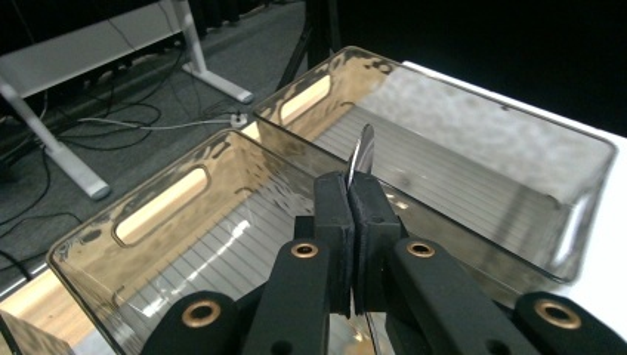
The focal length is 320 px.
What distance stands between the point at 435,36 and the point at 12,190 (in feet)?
5.237

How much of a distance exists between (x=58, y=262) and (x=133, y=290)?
0.235 feet

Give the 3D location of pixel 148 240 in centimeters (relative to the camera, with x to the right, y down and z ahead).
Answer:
(-13.3, 5.0, 25.7)

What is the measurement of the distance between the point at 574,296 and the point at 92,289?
35.9 centimetres

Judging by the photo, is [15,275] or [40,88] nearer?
[15,275]

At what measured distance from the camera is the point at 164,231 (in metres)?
0.266

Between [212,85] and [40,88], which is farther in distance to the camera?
[212,85]

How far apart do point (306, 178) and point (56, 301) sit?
0.226 m

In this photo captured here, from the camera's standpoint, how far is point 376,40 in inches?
44.58

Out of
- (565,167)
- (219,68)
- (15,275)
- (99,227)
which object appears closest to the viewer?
(99,227)

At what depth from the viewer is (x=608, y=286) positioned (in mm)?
253

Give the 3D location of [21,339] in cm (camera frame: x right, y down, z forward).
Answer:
(-15.9, 8.8, 17.5)

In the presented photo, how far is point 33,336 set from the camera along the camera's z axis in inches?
7.30

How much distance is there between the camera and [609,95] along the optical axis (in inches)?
24.11

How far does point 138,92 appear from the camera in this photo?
1603 mm

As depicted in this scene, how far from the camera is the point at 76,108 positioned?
1.515m

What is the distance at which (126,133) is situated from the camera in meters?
1.405
